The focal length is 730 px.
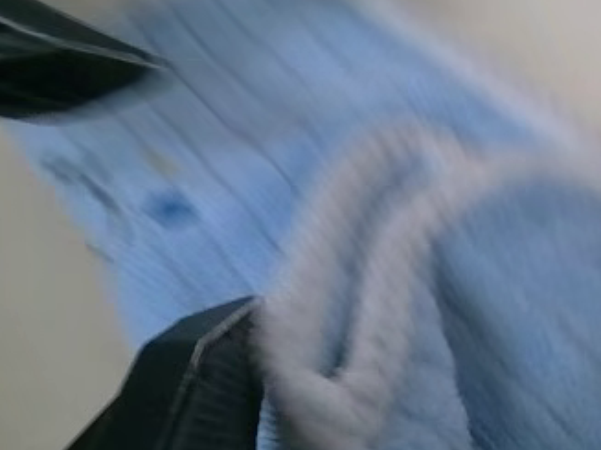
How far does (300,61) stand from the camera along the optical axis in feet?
0.657

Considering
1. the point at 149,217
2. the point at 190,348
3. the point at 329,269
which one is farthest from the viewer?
the point at 149,217

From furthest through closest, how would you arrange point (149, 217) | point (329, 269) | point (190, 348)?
1. point (149, 217)
2. point (329, 269)
3. point (190, 348)

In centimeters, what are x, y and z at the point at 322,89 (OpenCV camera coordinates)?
(0.6, -3.5, 19.0)

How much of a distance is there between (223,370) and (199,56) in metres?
0.148

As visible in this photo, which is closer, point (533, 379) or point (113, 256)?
point (533, 379)

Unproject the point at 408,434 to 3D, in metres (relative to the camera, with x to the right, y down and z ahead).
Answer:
(0.015, 0.028, 0.095)

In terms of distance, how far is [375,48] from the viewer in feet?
0.645

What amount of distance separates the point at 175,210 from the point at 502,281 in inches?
3.16

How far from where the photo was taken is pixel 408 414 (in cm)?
9.7

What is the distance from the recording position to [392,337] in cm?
10.3

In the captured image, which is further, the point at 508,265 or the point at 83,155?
the point at 83,155

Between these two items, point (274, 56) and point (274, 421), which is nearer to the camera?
point (274, 421)

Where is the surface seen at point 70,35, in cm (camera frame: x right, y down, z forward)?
(-3.9, -3.2, 13.3)

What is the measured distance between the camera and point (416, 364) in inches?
4.05

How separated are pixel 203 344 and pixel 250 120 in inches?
4.66

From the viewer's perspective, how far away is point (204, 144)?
187mm

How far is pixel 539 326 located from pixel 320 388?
0.157 feet

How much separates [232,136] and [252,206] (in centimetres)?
2.9

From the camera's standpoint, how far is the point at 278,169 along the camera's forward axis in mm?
171

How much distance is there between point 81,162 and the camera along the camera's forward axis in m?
0.199

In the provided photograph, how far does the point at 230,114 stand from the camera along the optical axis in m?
0.193

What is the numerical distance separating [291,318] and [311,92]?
0.102m
